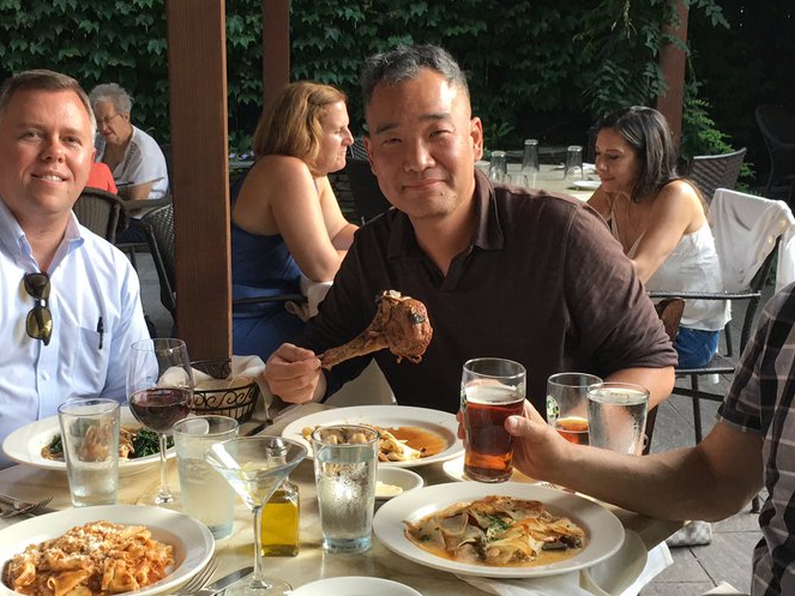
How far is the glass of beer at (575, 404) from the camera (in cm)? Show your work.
Edges: (574, 372), (574, 443)
Real size ≈ 12.9 cm
Size in pixels = 443 − 372 = 71 px
Focal length ≈ 1070 px
Distance = focal length × real size ÷ size in pixels = 1070 × 12.9 ÷ 71 = 194.4 cm
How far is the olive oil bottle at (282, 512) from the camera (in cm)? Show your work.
Edges: (283, 479), (283, 556)
Real size ≈ 11.2 cm
Size in pixels = 556 − 479 = 77 px
Distance = focal length × real size ÷ size in pixels = 1070 × 11.2 ÷ 77 = 155.6 cm
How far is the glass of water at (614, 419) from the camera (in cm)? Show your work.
Edges: (618, 383), (618, 453)
Real size ≈ 12.6 cm
Size in pixels = 453 − 383 = 70 px
Distance = focal length × real size ÷ size in pixels = 1070 × 12.6 ÷ 70 = 192.6 cm
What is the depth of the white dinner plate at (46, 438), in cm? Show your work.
Edges: (6, 456), (154, 436)
Real size ≈ 27.0 cm
Size in pixels = √((154 − 6)² + (456 − 436)²) = 149 px
Distance = focal length × real size ÷ size in pixels = 1070 × 27.0 ÷ 149 = 193.9 cm
